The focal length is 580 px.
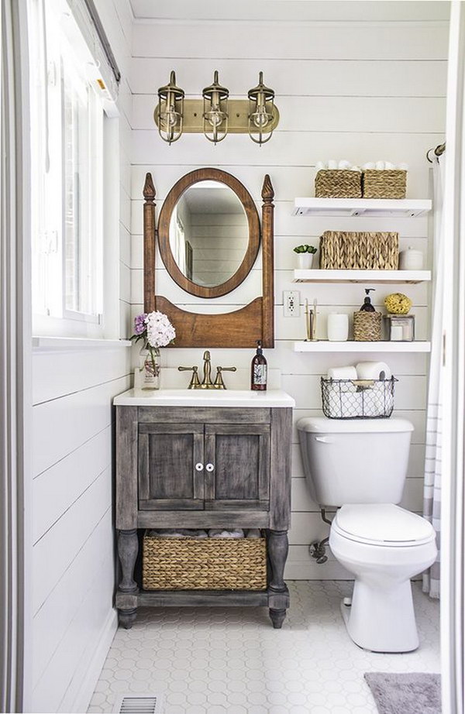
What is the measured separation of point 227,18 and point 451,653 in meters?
2.70

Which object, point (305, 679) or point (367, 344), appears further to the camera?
point (367, 344)

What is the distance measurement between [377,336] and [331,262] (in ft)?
1.32

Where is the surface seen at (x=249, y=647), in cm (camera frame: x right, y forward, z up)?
(7, 216, -109)

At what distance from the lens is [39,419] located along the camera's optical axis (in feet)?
4.29

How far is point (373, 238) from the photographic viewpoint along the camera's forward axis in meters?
2.67

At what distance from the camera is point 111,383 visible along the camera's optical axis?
2246 millimetres

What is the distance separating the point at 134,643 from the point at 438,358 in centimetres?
173

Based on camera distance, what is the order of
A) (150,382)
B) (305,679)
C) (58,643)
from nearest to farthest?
1. (58,643)
2. (305,679)
3. (150,382)

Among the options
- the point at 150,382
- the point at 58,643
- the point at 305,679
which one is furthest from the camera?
the point at 150,382

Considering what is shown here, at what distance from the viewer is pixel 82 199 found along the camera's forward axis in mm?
2064

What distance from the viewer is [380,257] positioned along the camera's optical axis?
8.75ft

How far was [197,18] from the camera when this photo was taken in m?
2.69

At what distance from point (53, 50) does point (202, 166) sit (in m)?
1.14

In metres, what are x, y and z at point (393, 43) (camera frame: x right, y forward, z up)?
(0.76, 2.75, 1.49)

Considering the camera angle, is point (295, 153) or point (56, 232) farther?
point (295, 153)

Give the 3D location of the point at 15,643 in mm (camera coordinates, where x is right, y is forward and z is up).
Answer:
(-380, 1019, -503)

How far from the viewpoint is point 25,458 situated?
3.46ft

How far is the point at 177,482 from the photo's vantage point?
227cm

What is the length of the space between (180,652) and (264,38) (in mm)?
2681

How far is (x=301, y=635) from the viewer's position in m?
2.27

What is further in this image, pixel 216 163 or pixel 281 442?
pixel 216 163

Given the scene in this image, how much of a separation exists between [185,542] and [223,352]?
904 mm
